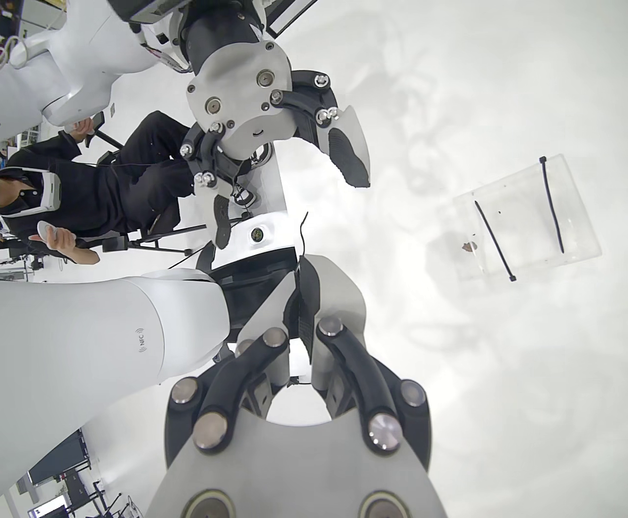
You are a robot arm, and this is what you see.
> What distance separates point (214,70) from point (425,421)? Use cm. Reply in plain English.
19.9 cm or so.
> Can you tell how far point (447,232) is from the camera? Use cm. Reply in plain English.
Approximately 26.7 cm.
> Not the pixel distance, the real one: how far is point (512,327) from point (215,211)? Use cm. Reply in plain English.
The distance is about 31.3 cm.
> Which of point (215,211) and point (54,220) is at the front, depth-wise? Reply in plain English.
It looks like point (215,211) is nearer.
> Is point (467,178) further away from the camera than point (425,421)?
Yes
